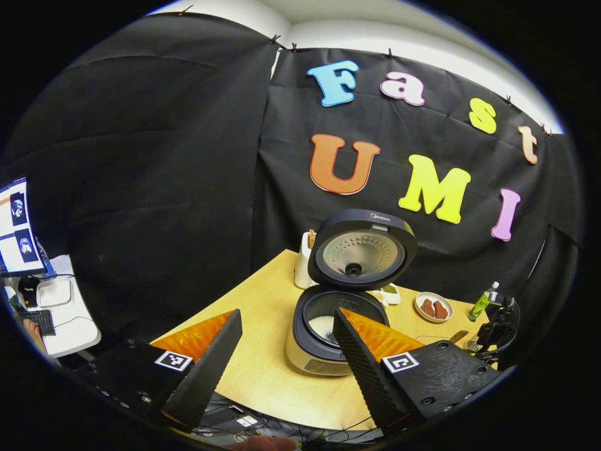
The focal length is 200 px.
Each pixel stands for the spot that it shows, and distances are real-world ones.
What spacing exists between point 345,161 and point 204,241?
77.2 cm

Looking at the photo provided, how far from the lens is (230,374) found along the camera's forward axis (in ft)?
0.96

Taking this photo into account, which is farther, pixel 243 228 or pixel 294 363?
pixel 243 228

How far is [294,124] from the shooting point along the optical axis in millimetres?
884

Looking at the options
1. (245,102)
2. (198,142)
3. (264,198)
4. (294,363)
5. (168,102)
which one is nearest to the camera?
(294,363)

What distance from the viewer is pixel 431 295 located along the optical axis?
65.4 cm

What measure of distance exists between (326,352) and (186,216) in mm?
746

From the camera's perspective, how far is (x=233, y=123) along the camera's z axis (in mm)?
760

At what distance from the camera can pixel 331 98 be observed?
2.628 ft

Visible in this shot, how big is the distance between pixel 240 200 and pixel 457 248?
111.4cm

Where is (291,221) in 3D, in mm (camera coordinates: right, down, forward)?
(-46, -23, 1008)

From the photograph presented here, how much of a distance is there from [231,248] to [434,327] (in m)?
1.00

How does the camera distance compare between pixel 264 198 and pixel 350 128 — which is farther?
pixel 264 198

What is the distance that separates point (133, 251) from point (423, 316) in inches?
43.23

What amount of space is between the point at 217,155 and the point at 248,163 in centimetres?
18.8

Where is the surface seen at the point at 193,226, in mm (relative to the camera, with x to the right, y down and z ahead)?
(-461, 3, 771)

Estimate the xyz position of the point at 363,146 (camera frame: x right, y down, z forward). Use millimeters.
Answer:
(290, -409, 819)

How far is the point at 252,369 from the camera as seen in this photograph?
1.061 feet

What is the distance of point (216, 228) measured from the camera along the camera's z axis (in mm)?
884

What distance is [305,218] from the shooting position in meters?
0.98

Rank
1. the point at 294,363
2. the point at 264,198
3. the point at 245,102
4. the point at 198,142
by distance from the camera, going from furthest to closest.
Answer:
the point at 264,198 > the point at 245,102 > the point at 198,142 > the point at 294,363

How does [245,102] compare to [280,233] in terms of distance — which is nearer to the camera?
[245,102]

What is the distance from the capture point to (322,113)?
2.749 ft
